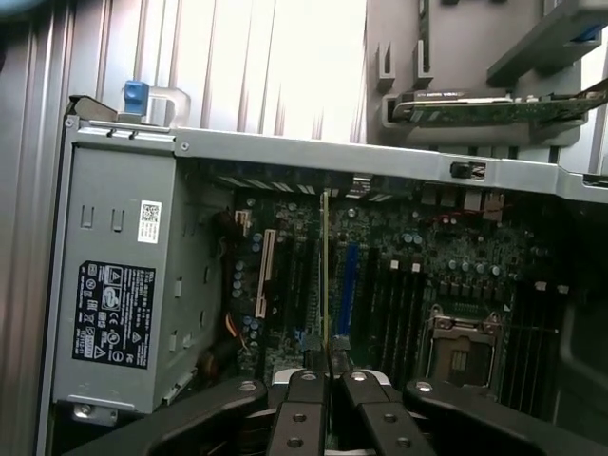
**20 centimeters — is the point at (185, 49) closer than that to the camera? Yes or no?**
No.

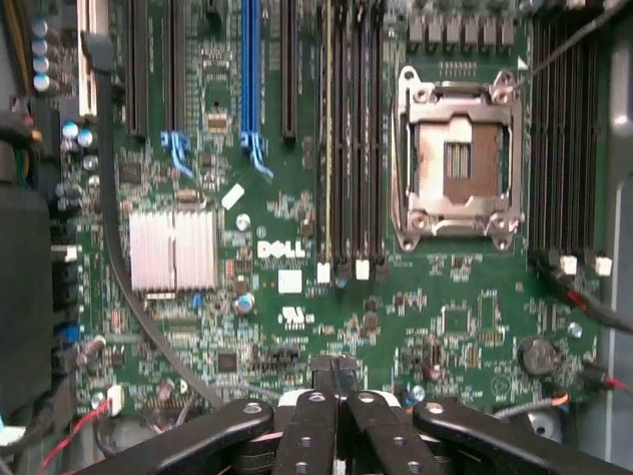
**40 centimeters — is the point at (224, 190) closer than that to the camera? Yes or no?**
Yes.

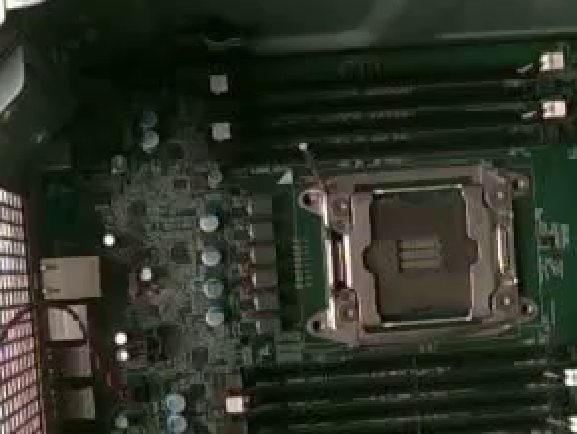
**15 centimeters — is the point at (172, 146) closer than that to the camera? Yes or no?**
No.

